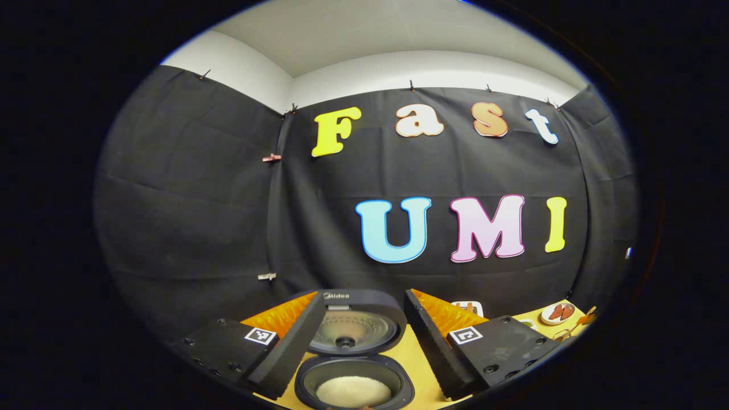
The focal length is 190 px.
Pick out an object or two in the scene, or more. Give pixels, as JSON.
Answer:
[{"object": "dark rice cooker", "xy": [353, 378]}]

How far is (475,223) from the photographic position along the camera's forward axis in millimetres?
652

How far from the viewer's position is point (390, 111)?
85.2cm

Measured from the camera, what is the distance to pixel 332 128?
92.9 cm

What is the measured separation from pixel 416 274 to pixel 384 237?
23.2 centimetres

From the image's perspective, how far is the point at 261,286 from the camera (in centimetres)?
75.1

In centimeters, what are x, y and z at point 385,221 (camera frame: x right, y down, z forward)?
(9.8, 6.3, 78.2)

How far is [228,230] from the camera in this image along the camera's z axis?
65.6cm

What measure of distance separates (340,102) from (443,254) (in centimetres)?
112.2

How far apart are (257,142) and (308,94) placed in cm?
66.7

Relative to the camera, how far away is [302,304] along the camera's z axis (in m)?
0.116

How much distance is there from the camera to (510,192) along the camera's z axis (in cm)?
59.8

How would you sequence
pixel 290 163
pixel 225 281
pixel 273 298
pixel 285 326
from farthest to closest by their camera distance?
pixel 290 163, pixel 273 298, pixel 225 281, pixel 285 326

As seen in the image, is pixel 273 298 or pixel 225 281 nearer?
pixel 225 281

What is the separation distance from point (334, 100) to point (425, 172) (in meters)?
0.806

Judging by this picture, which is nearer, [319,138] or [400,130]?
[400,130]

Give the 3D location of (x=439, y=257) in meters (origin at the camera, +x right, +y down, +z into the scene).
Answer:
(0.316, 0.228, 0.680)

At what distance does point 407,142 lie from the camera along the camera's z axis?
796 millimetres
